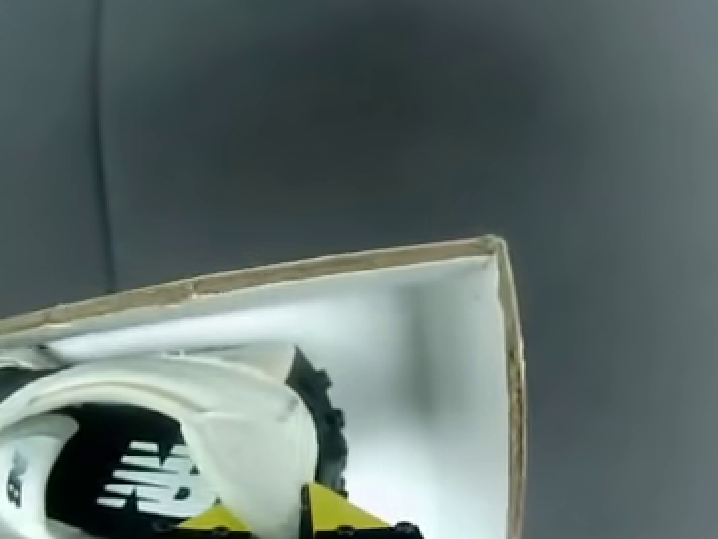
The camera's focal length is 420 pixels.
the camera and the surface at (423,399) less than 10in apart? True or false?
True
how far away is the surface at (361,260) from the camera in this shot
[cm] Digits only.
11.0
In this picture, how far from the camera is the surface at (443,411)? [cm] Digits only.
19.9
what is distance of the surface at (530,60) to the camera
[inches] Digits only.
8.9
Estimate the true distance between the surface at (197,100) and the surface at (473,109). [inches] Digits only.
5.9
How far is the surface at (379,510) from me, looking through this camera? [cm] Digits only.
20.0
